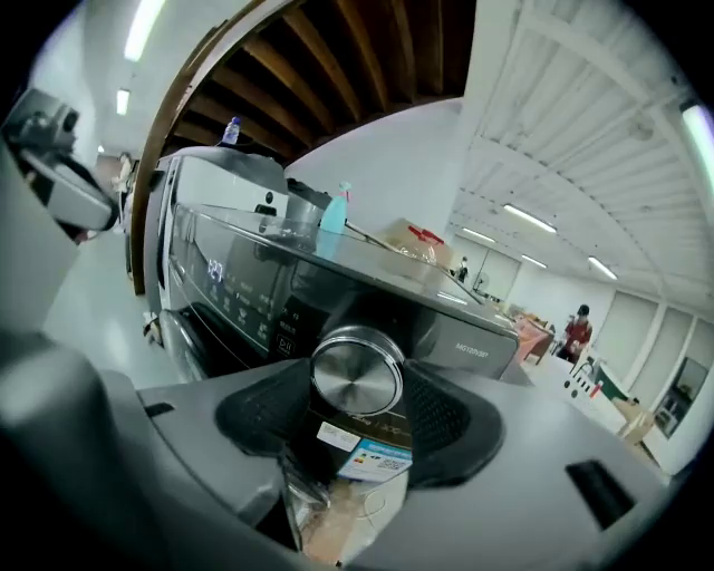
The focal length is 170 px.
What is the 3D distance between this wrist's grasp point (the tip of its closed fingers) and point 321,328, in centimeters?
2.9

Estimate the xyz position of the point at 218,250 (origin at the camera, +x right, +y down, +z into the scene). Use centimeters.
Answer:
(-14.6, -3.1, 14.7)

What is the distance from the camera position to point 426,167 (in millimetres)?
1362

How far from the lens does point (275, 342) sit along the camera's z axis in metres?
0.13

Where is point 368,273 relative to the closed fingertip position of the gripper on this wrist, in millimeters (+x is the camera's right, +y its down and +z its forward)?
(15, -57, 7)

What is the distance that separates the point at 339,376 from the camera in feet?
0.33

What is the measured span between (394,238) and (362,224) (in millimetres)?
439

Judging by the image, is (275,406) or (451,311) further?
(451,311)

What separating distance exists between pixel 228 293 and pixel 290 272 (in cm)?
8.5

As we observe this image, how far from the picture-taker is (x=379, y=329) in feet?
0.36

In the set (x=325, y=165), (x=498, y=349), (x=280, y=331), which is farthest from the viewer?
(x=325, y=165)

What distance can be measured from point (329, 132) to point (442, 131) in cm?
108.8

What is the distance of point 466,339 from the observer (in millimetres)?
96

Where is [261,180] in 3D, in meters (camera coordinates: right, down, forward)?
(-0.387, -0.406, 0.573)

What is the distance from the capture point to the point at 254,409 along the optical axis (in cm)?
5.1

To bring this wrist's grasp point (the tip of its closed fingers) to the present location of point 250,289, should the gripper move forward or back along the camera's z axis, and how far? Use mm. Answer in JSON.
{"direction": "forward", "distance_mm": 29}

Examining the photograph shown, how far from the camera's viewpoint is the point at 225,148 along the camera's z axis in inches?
17.54

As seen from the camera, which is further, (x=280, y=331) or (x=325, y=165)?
(x=325, y=165)

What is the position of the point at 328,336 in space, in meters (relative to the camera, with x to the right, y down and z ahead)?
(-0.021, 0.041, 0.119)

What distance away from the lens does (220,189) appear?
17.46 inches

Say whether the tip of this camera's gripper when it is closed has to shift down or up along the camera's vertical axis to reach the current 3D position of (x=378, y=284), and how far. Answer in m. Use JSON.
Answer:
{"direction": "up", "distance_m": 0.050}

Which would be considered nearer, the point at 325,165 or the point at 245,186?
the point at 245,186

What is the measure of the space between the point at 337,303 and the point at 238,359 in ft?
0.47

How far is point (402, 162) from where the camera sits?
137.3 cm

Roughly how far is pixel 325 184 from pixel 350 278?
71.89 inches

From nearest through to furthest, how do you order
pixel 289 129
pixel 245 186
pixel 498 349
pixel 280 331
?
pixel 498 349
pixel 280 331
pixel 245 186
pixel 289 129

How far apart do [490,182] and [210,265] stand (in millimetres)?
3767
